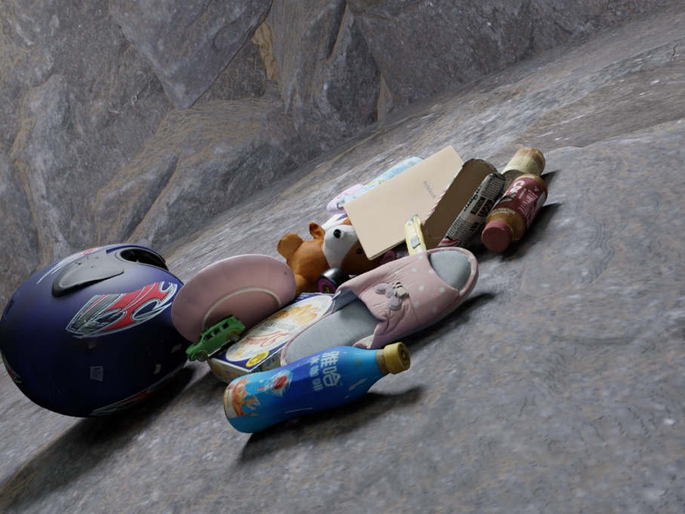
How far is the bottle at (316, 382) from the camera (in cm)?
75.2
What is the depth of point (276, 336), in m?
0.948
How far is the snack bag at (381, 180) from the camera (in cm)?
130.3
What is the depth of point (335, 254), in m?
1.097
